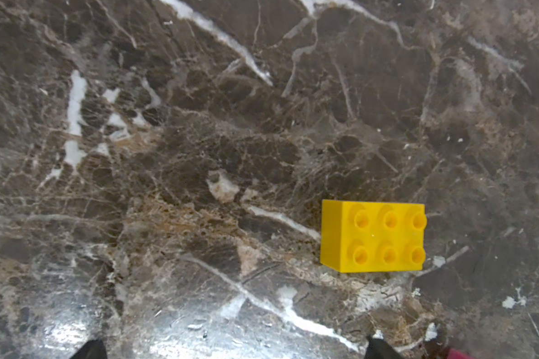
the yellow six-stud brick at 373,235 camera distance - 14.6 cm
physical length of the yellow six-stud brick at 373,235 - 5.1 cm
